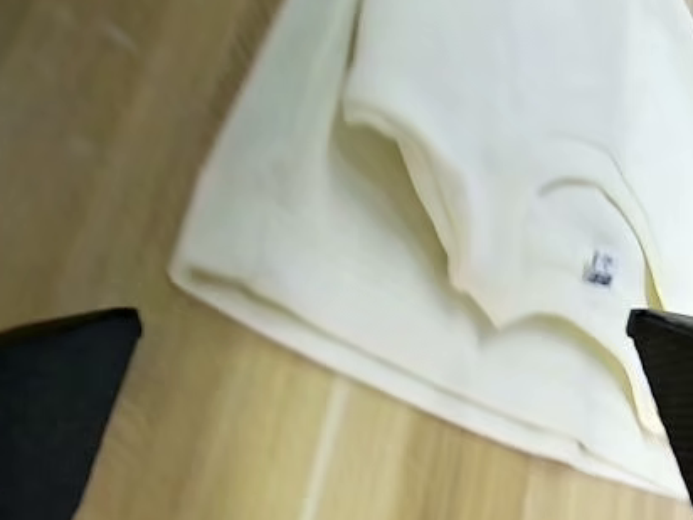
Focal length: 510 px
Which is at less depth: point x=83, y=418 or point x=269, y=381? Point x=83, y=418
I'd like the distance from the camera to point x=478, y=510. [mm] 187 millimeters
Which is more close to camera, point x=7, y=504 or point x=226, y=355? Point x=7, y=504
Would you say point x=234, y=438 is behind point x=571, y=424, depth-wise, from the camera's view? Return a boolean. False
